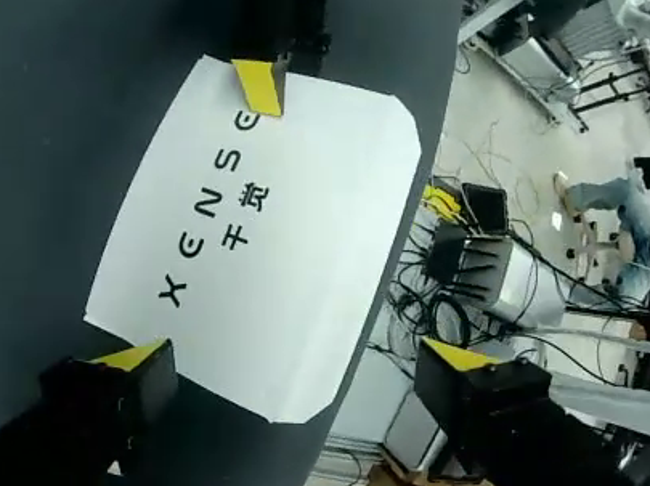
1. How far is the surface at (270,116) from me, looking through this camera?
The depth at the surface at (270,116) is 189 mm.
2. What depth does the camera see the surface at (249,413) at?
In camera coordinates, the surface at (249,413) has a depth of 250 mm.
3. Find how much deeper the surface at (543,321) is than the surface at (355,60) in this image.
The surface at (543,321) is more remote from the camera than the surface at (355,60) by 701 mm.
4. What is the depth value of the surface at (469,28)?
From where the picture was taken, the surface at (469,28) is about 1062 mm away.
5. Can you tell how far the surface at (124,4) is from the camera?
Judging by eye, the surface at (124,4) is 215 mm from the camera.
6. Need depth of the surface at (178,308) from the camera.
The range from the camera to the surface at (178,308) is 172 mm.
7. Based on this photo, what's the distance between the surface at (124,4) and the surface at (355,60)?
Taking depth into account, the surface at (124,4) and the surface at (355,60) are 233 mm apart.
